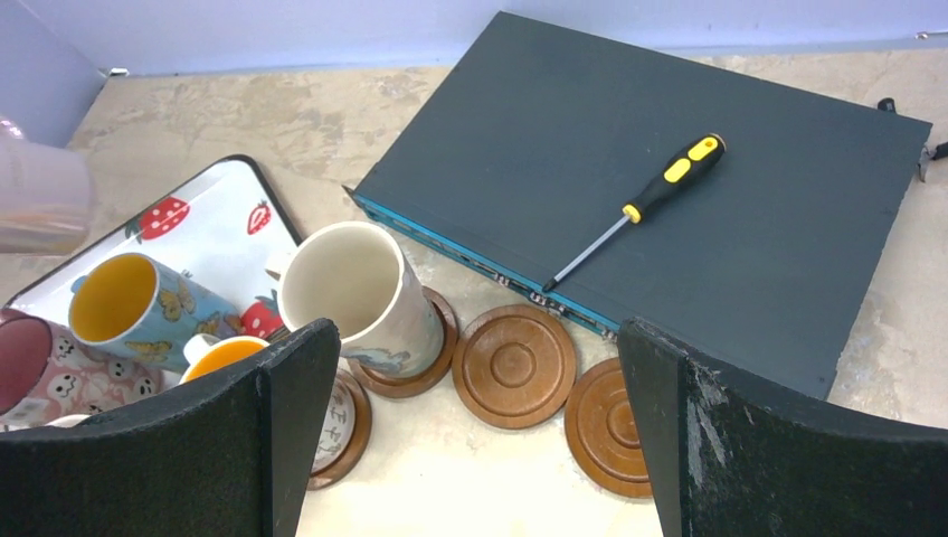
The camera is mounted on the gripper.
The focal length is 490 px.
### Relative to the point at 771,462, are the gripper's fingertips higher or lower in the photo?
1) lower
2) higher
2)

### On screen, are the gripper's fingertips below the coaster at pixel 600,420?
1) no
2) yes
1)

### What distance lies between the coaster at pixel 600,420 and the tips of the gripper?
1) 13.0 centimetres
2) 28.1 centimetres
2)

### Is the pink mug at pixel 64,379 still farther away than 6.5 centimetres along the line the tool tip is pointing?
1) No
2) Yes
2)

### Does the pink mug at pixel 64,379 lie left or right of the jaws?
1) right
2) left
2)

